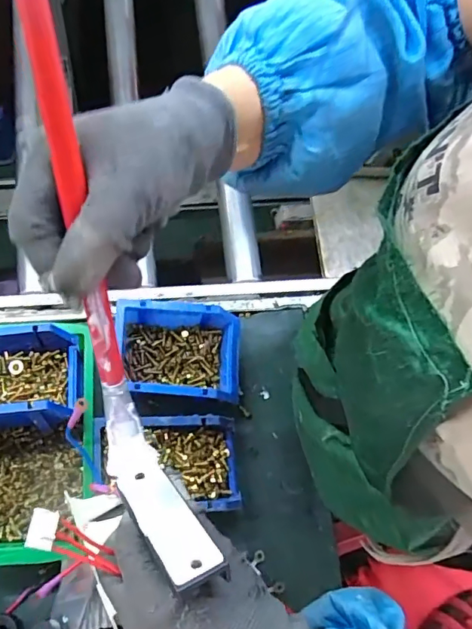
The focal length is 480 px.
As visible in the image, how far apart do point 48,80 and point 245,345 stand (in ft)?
1.463

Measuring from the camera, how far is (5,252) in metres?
1.250

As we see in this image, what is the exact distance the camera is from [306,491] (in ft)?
1.958

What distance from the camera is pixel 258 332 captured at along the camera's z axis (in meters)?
0.631

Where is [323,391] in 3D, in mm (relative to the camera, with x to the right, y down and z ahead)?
(74, 80, 488)

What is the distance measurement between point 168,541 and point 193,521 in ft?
0.060

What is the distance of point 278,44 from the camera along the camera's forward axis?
0.917ft

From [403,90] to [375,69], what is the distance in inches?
1.47

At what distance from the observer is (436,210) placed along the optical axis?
0.274m

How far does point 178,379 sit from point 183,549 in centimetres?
34.0

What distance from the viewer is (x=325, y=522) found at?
1.944 ft

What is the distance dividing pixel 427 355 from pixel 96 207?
17.1cm

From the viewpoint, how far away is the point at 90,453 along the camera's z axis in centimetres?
47.5

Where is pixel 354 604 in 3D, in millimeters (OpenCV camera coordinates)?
(63, 170, 285)

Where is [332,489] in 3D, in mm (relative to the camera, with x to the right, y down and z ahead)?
(85, 178, 491)

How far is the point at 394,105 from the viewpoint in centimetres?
32.4

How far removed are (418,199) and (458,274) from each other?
52 millimetres

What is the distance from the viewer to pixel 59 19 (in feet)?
2.910
